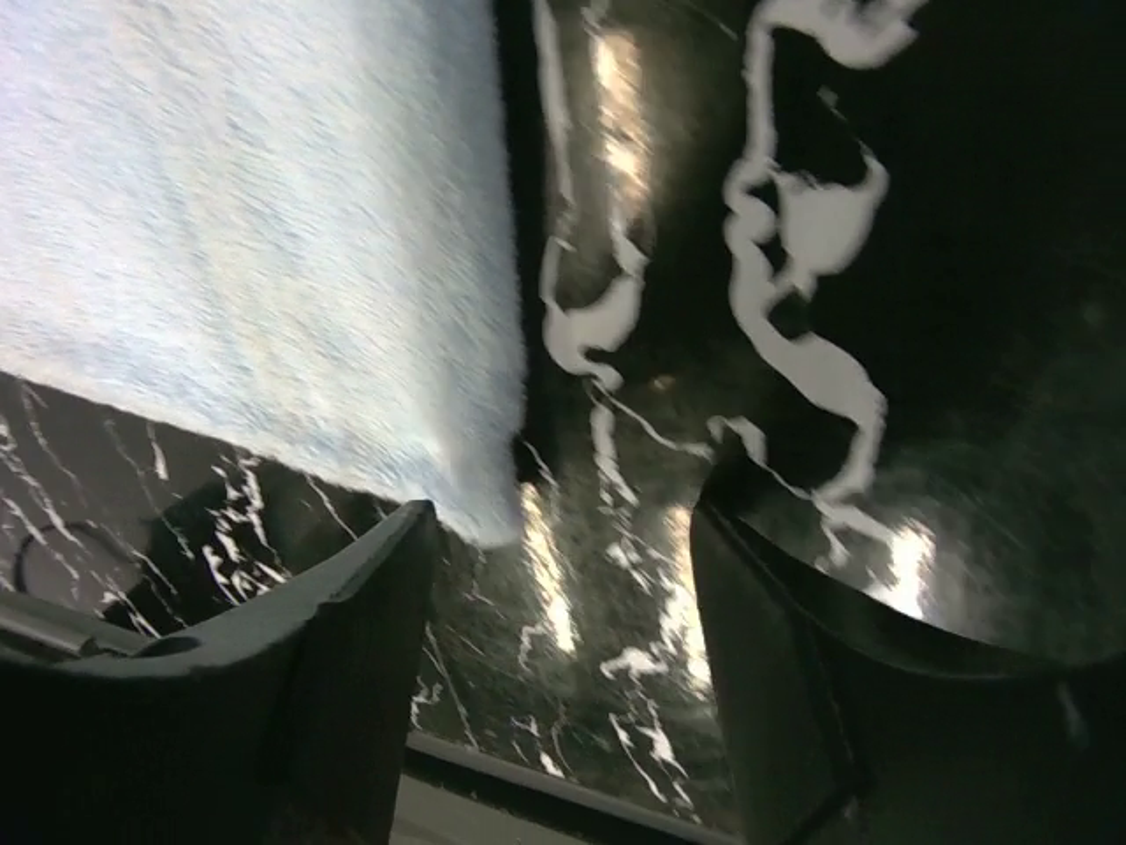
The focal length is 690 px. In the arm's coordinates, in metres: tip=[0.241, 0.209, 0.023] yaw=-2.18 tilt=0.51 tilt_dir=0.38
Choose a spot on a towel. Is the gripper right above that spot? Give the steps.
Towel: at (255, 215)
Where the gripper would land: (589, 480)
Error right in the image ≈ -0.063 m
Error up in the image ≈ 0.059 m
Image right, in the arm's axes = (cos(yaw), sin(yaw)) = (cos(-2.18), sin(-2.18)) = (-0.572, -0.820)
Image up, in the arm's axes = (-sin(yaw), cos(yaw)) = (0.820, -0.572)
Move = error right × image right + error up × image up = -0.063 × (-0.572, -0.820) + 0.059 × (0.820, -0.572) = (0.084, 0.018) m
New position = tip + move = (0.241, 0.209) + (0.084, 0.018) = (0.325, 0.227) m
Distance to move = √(0.084² + 0.018²) = 0.086 m
Lined up (within 0.02 m)? 0.086 ≥ 0.02, so no
